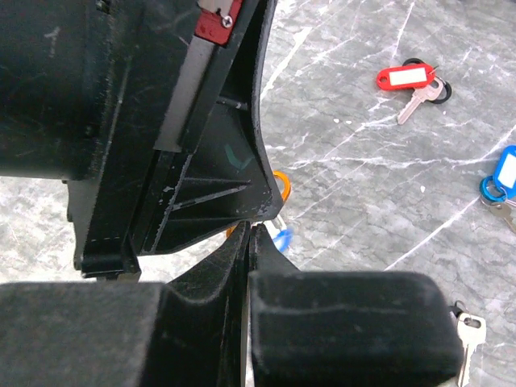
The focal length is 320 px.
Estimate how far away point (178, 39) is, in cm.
6.1
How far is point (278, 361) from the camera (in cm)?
3.4
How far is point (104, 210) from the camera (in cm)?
7.8
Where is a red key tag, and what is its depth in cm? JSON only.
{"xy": [413, 76], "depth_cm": 27.7}
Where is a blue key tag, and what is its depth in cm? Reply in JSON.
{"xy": [501, 176], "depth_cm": 25.7}
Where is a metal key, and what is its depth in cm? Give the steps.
Position in the image: (429, 93)
Endpoints: (399, 114), (442, 81)
Size in pixels = √((442 - 399)² + (114 - 81)²) = 54 px
Actual size ≈ 4.8 cm
Distance from the camera = focal length × actual size / size in pixels = 320 × 4.8 / 54 = 28.4 cm
